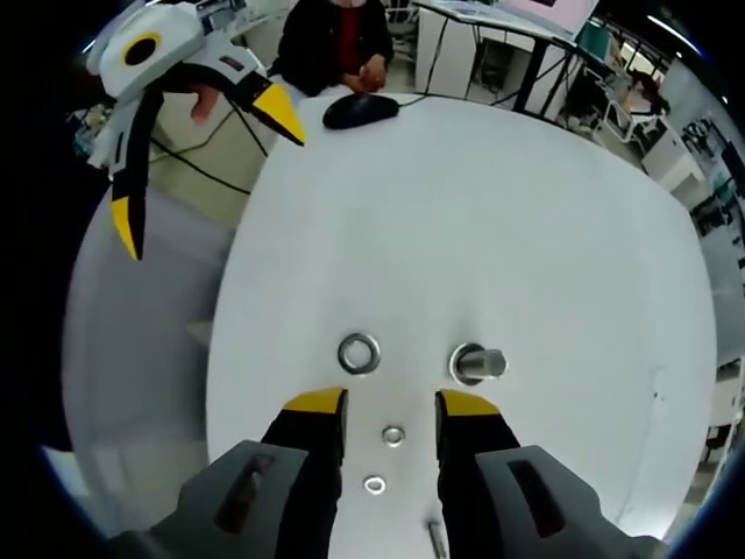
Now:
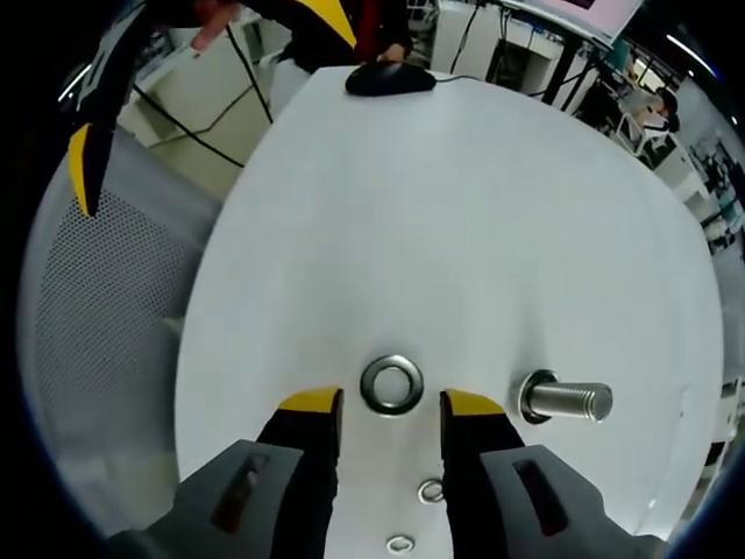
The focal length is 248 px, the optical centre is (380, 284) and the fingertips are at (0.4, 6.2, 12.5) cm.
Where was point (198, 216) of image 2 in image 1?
[213, 241]
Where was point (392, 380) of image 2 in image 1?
[358, 349]
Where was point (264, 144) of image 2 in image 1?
[262, 178]
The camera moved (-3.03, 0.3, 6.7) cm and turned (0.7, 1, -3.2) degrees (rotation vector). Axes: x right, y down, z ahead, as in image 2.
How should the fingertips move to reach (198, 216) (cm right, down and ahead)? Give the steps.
In image 1: (213, 241)
Lens distortion: too large to triangulate
Estimated depth ≈ 16.3 cm
Right of the camera ≈ -15.6 cm
Down from the camera ≈ -5.9 cm
Offset = (right, down, depth) - fingertips = (-15.6, -5.9, 16.3) - (0.4, 6.2, 12.5) = (-16.0, -12.1, 3.8) cm
Between the fingers? no
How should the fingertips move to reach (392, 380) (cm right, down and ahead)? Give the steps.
In image 1: (358, 349)
Lens distortion: small
With the camera's turn undone = (358, 349) rotated by (-0.7, -1, 3.2) degrees = (350, 351)
Shift in x = 350 - 392 = -42 px
Pixels from centre = 350 - 380 = -30 px
Depth = (focal length * move right - pixels from centre * move ahead) / shift = (248 * (-3.03) - (-30) * 6.7) / (-42) = (-751.44 - (-201)) / (-42) = -550.44 / (-42) = 13.1 cm
Right of the camera ≈ 0.7 cm
Down from the camera ≈ 5.3 cm
Offset = (right, down, depth) - fingertips = (0.7, 5.3, 13.1) - (0.4, 6.2, 12.5) = (0.3, -0.9, 0.6) cm
Between the fingers? maybe
